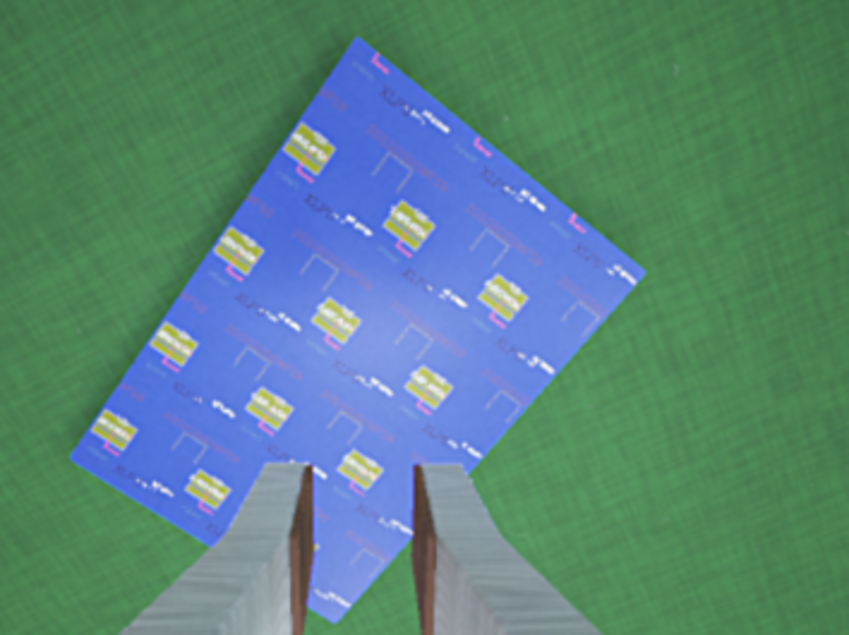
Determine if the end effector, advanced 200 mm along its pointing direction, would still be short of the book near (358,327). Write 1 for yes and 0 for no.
0
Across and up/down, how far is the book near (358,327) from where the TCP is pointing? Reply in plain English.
In its own frame, the gripper should go toward the book near (358,327) by 3 mm left and 12 mm up.
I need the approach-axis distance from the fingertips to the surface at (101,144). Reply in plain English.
The remaining forward travel before the fingers are even with the surface at (101,144) is 127 mm.
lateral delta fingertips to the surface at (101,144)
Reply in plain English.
The off-center distance of the surface at (101,144) from the gripper centerline is 117 mm left.
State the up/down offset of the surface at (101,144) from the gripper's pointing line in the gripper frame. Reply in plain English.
In the gripper's frame, the surface at (101,144) sits relative to its pointing line, up or down, at 94 mm up.
